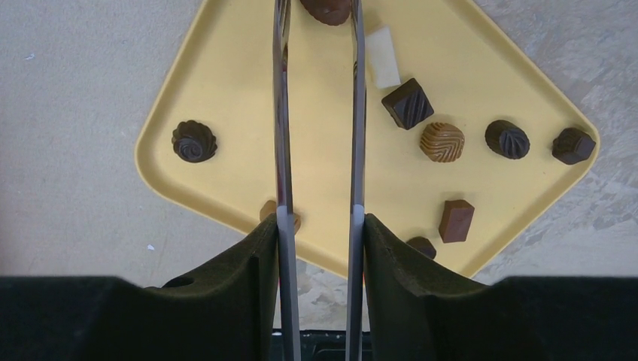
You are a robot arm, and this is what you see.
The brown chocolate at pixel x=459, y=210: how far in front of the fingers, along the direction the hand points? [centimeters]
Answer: 6.9 cm in the pointing direction.
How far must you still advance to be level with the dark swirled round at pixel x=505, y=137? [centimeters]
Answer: That'd be 9.6 cm.
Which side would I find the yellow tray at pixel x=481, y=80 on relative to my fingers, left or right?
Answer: Right, judging by the image.
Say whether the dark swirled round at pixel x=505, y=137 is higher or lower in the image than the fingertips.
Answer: In the image, the dark swirled round at pixel x=505, y=137 appears higher than the fingertips.
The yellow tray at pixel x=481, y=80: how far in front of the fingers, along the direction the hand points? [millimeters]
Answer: Roughly 121 mm.
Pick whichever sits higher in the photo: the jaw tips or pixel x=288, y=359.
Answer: In the photo, the jaw tips appear higher than pixel x=288, y=359.
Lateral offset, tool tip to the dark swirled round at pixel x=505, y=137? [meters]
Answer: Around 0.135 m right.
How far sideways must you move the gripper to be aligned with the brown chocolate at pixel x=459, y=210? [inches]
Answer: About 4.4 in right.
